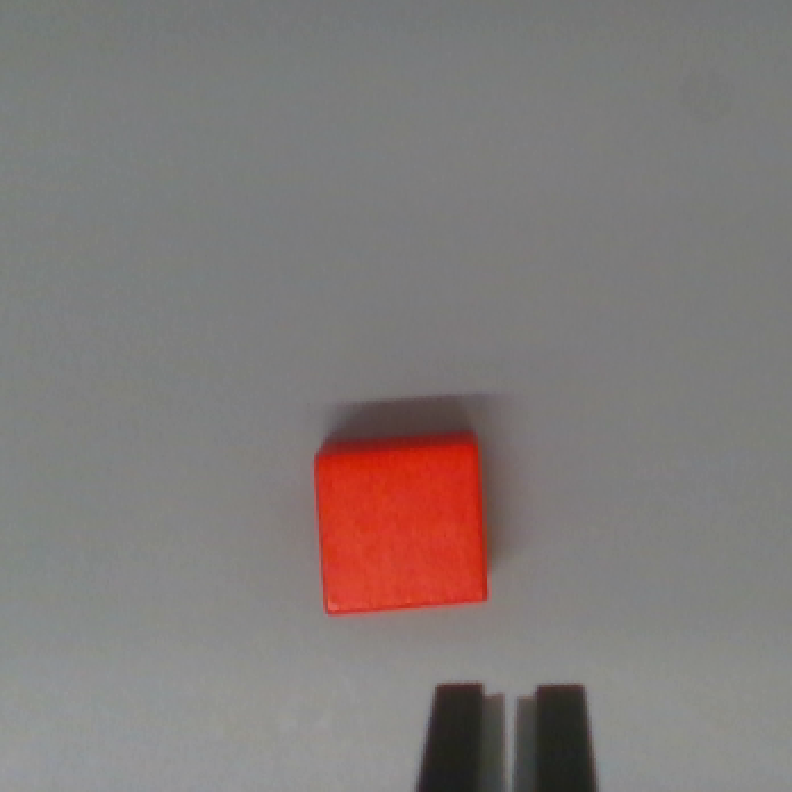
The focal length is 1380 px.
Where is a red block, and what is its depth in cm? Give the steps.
Pixel: (401, 501)
Opposite edges: (394, 437), (407, 605)
Span in pixels = sqrt((407 - 394)**2 + (605 - 437)**2) = 169 px
Physical span ~ 4.5 cm
Distance from the camera = focal length * physical span / span in pixels = 1380 * 4.5 / 169 = 36.7 cm
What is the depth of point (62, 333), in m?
0.392
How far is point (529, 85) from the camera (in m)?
0.394
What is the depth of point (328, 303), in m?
0.395
